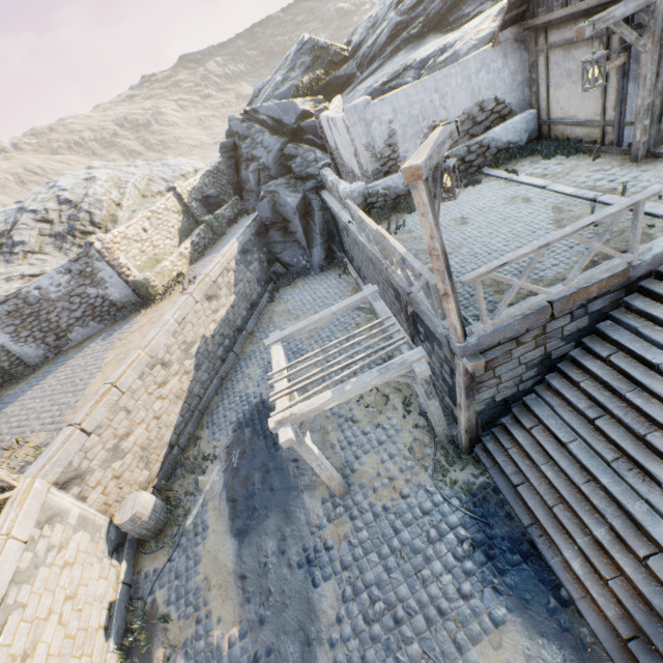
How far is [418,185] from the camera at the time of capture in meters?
4.03

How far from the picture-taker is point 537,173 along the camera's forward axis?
888 centimetres

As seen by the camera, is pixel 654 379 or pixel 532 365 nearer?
pixel 654 379

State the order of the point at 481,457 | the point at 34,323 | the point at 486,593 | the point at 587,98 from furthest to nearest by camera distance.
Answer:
1. the point at 34,323
2. the point at 587,98
3. the point at 481,457
4. the point at 486,593

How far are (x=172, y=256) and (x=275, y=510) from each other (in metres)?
12.7

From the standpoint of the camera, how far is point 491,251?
7148 millimetres

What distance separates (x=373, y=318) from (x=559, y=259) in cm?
717

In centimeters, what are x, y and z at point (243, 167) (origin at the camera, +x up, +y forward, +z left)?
(956, 1930, 510)

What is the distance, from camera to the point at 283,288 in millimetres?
18141

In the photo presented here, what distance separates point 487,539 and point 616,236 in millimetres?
5990

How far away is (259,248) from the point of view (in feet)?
59.5

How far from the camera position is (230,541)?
8.30 meters

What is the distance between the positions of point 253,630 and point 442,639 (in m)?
3.73

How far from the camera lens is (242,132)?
61.0 feet

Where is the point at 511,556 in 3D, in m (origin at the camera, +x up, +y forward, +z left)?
(-3.98, 5.86, -3.18)

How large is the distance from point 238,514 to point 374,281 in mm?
8262

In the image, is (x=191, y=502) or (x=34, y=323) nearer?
(x=191, y=502)

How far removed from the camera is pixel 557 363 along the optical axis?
638 centimetres

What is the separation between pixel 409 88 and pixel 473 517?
1114 cm

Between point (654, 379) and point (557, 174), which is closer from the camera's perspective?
point (654, 379)

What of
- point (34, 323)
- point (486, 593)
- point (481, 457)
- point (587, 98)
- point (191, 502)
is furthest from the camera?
point (34, 323)

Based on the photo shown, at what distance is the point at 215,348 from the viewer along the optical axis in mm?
13938

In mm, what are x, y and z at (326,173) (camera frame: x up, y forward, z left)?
(7130, 14961, 210)
